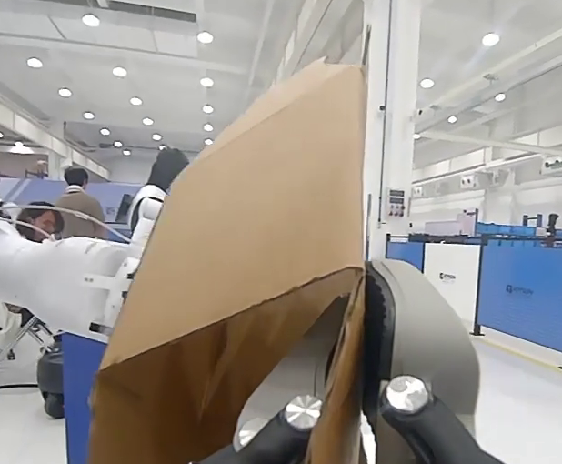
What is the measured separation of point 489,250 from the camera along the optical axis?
4.529m

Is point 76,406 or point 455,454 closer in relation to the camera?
point 455,454

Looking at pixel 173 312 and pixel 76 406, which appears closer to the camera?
pixel 173 312

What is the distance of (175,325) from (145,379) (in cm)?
3.7

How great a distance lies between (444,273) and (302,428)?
5.623 meters

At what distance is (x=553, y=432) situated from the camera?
2328 mm

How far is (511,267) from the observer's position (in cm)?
420.6

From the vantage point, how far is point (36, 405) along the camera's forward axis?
2.851m

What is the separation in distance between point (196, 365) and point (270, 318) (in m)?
0.031

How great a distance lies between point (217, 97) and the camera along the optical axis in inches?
325.86

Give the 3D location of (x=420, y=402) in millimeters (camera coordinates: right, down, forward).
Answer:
(29, 33, 80)

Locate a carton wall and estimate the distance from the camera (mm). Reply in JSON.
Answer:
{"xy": [256, 271], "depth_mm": 106}

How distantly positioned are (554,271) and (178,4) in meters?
5.574

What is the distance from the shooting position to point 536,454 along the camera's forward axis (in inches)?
81.35

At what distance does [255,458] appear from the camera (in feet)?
0.254

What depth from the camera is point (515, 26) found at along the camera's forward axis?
5.198m

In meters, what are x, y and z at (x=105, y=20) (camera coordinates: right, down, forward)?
(-2.302, -2.866, 6.599)

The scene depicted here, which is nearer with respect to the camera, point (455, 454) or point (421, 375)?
point (455, 454)
